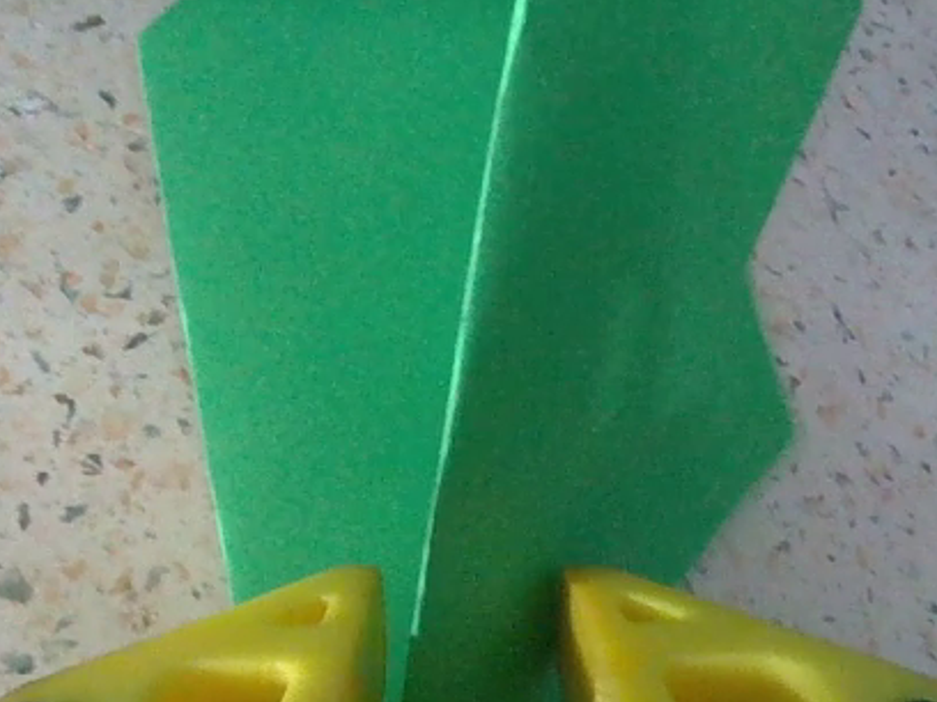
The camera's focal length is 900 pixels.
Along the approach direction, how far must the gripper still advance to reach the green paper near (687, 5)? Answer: Approximately 3.2 cm.
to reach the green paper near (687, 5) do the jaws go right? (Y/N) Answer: Y.
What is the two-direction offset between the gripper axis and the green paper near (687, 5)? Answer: Right by 2.3 cm; up by 5.6 cm.
